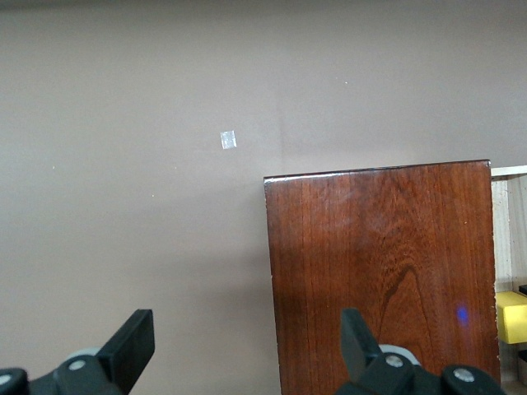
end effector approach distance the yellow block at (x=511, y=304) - 240mm
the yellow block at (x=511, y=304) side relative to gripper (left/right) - Right
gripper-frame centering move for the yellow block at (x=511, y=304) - 329mm right, 93mm down
